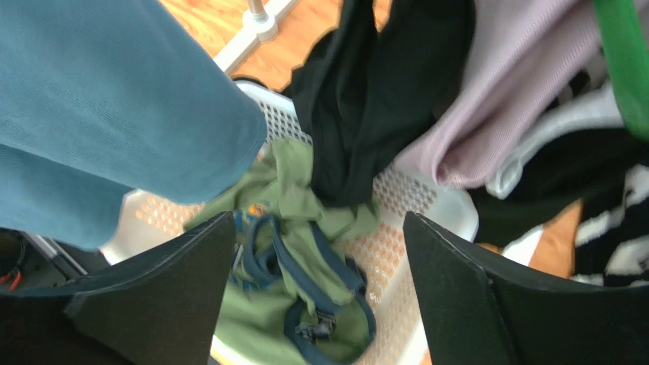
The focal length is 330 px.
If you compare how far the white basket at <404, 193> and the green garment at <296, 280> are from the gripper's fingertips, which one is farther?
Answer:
The white basket
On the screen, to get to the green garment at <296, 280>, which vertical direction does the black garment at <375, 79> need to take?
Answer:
Down
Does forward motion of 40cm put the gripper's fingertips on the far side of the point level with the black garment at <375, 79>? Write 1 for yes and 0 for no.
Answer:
1
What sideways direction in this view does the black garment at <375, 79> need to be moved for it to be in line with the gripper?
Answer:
Left
